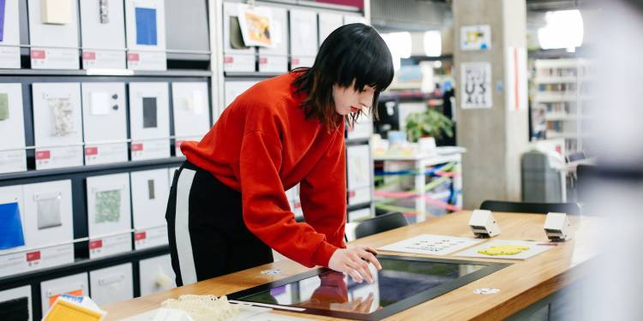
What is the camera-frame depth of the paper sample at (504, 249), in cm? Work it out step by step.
Opposite edges: (454, 255), (554, 244)
Physical size across the view ~ 32.3 cm
Size in pixels = sqrt((554 - 454)**2 + (255 - 244)**2) = 101 px
Focal length ~ 750 px
Depth = focal length * physical size / size in pixels = 750 * 32.3 / 101 = 239.9 cm
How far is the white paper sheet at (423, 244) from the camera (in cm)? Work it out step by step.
Opposite edges: (378, 248), (481, 240)
Physical size across the view ~ 35.0 cm
Size in pixels = sqrt((481 - 378)**2 + (248 - 240)**2) = 103 px
Depth = focal length * physical size / size in pixels = 750 * 35.0 / 103 = 254.9 cm
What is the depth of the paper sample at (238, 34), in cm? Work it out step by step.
Opposite edges: (229, 16), (242, 49)
Physical size across the view ~ 17.2 cm
Size in pixels = sqrt((242 - 229)**2 + (49 - 16)**2) = 35 px
Depth = focal length * physical size / size in pixels = 750 * 17.2 / 35 = 368.6 cm
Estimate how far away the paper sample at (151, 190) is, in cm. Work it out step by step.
Opposite edges: (150, 179), (151, 199)
Physical size across the view ~ 9.2 cm
Size in pixels = sqrt((151 - 150)**2 + (199 - 179)**2) = 20 px
Depth = focal length * physical size / size in pixels = 750 * 9.2 / 20 = 345.0 cm
